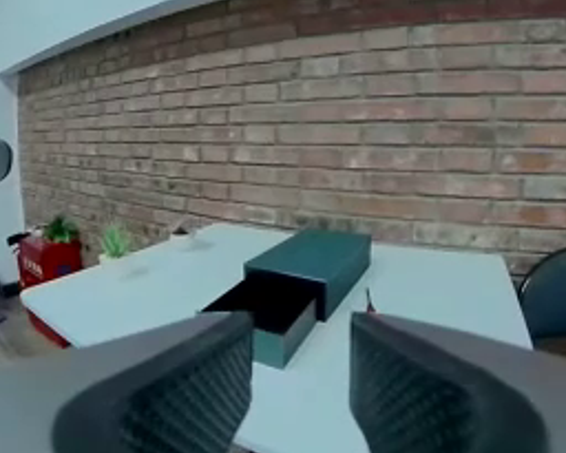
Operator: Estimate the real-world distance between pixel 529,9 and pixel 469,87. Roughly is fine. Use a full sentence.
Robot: Pixel 529,9 and pixel 469,87 are 0.22m apart.
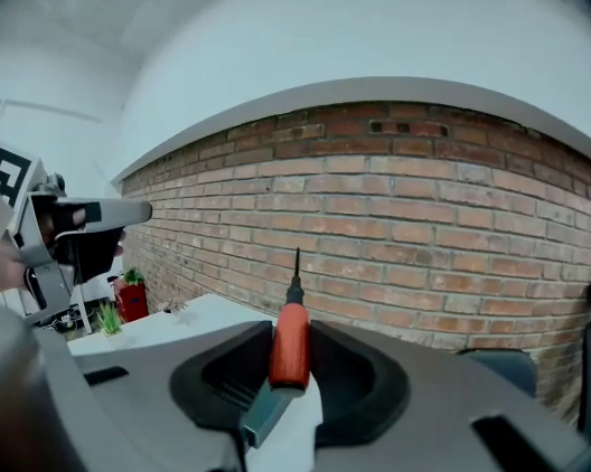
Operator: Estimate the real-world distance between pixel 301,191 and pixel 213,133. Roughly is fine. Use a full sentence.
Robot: Pixel 301,191 and pixel 213,133 are 0.46m apart.
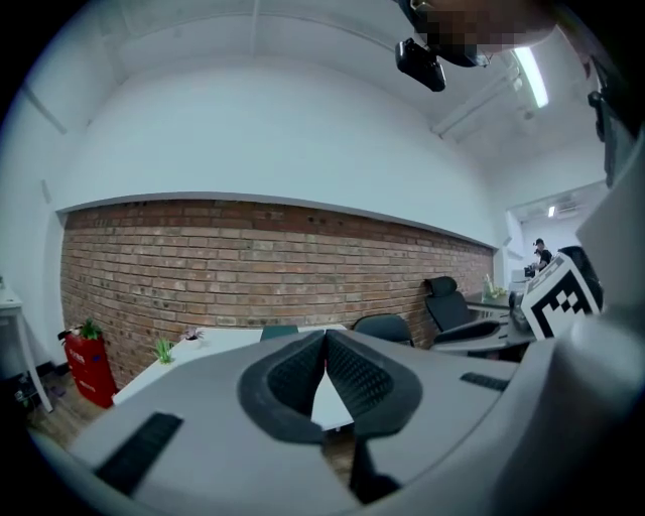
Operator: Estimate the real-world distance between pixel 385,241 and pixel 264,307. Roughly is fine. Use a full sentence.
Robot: Pixel 385,241 and pixel 264,307 are 0.88m apart.
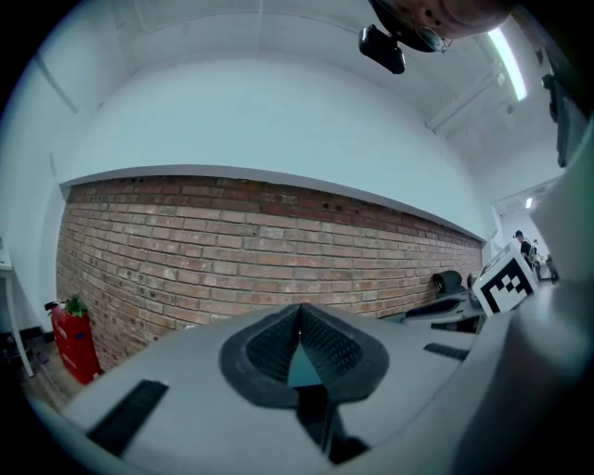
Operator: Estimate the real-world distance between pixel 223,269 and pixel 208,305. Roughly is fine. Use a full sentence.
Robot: Pixel 223,269 and pixel 208,305 are 0.17m apart.
